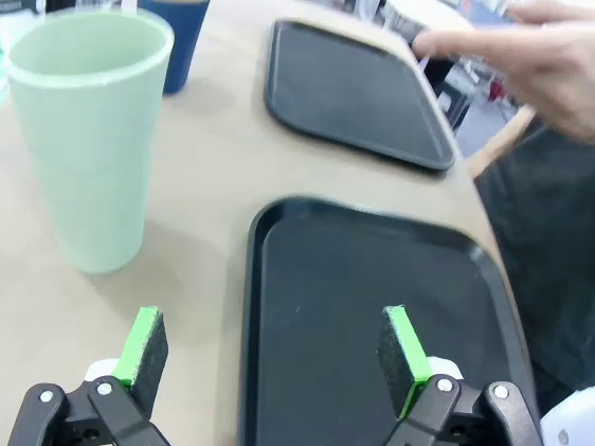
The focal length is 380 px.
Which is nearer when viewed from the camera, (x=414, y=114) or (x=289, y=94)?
(x=289, y=94)

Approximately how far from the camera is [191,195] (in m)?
0.325

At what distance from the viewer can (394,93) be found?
571 mm

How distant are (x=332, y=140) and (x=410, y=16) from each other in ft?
3.036

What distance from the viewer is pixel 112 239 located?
22.8cm

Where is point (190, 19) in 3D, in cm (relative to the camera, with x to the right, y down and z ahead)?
(-10.5, -20.4, 33.5)

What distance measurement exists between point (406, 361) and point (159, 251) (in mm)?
225

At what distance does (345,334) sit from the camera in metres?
0.281

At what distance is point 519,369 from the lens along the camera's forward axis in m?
0.301

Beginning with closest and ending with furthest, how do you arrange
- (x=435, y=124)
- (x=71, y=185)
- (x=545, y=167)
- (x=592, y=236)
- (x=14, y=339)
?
1. (x=71, y=185)
2. (x=14, y=339)
3. (x=592, y=236)
4. (x=545, y=167)
5. (x=435, y=124)

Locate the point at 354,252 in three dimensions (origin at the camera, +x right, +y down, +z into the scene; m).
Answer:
(0.050, 0.026, 0.334)

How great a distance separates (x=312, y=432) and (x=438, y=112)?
54.7 cm

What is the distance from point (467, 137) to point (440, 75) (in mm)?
510

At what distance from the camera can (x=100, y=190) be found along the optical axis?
7.30 inches

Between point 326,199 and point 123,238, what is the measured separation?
0.183 m

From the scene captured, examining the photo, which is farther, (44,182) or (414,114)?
(414,114)

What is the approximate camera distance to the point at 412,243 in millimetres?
365

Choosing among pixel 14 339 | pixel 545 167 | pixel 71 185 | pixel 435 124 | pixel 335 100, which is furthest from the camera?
pixel 435 124

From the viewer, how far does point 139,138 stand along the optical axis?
0.595ft

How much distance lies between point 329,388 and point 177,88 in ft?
1.137

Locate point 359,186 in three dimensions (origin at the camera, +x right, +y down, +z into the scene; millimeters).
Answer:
(65, -38, 400)

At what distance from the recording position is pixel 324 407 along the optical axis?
239mm

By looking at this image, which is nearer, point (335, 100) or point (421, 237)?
point (421, 237)
